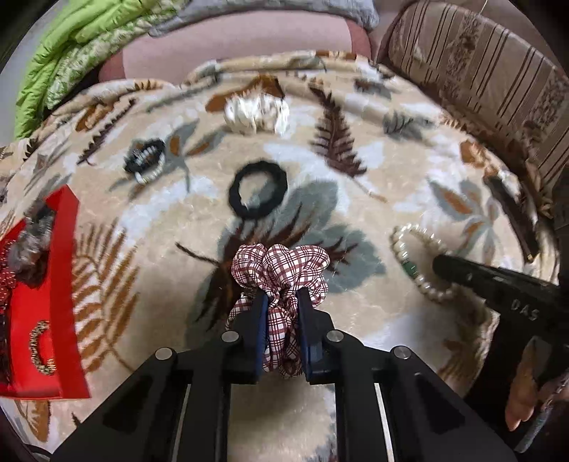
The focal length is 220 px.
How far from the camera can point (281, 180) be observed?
0.629 feet

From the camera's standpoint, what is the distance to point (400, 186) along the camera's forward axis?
20.9 cm

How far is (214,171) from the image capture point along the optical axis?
8.23 inches

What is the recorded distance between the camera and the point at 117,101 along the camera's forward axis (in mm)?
328

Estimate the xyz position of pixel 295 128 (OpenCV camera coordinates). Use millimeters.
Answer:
(16, -141, 259)

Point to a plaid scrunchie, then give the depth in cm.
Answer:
[281, 269], 11.6 cm

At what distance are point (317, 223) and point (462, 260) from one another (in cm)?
12.5

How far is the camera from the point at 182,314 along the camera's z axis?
5.34 inches

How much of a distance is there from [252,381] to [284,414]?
0.246 ft

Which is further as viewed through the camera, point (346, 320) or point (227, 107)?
point (227, 107)

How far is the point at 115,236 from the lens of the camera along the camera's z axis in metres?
0.164

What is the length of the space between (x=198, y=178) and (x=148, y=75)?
0.432m

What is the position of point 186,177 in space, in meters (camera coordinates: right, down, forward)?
(-0.099, -0.061, 0.204)

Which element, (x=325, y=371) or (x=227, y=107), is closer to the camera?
(x=325, y=371)

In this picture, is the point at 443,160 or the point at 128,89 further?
the point at 128,89

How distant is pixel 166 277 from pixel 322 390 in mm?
137

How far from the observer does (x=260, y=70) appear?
382mm

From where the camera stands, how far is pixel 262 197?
192mm

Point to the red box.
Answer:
[66,284]
